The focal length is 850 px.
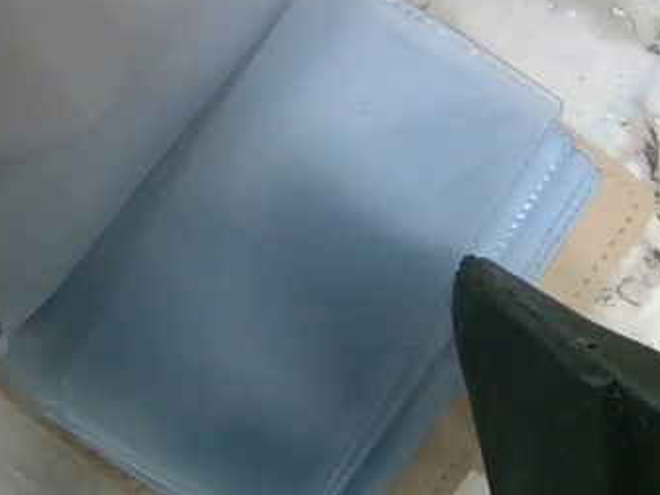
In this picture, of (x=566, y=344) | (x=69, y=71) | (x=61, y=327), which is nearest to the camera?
(x=566, y=344)

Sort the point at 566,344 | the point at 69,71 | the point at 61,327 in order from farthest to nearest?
the point at 61,327 > the point at 69,71 > the point at 566,344

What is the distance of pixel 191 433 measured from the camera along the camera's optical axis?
16.1 centimetres

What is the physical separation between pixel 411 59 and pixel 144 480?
3.70 inches

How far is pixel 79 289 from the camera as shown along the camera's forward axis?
157mm

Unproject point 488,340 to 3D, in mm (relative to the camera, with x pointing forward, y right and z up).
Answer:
(133, 23, -14)

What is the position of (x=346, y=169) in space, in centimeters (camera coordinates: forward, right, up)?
(16.0, 0.3, 1.5)

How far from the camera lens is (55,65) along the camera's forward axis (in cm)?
12.5

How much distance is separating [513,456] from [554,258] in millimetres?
57

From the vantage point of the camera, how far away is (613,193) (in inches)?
6.64

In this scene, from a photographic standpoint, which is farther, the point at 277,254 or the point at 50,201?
the point at 277,254

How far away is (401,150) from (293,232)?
0.026 m

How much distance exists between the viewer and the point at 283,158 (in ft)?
0.520

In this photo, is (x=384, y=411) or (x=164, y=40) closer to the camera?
(x=164, y=40)

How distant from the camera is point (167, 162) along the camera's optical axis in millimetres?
156

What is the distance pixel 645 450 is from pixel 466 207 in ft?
0.281

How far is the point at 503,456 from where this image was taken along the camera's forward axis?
127 mm

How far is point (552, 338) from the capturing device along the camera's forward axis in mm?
106

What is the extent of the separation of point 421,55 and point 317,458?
0.078 metres

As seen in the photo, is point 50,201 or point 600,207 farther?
point 600,207

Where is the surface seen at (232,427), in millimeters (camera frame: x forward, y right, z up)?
(162, -19, -33)

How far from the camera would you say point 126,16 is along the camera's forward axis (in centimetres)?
13.0
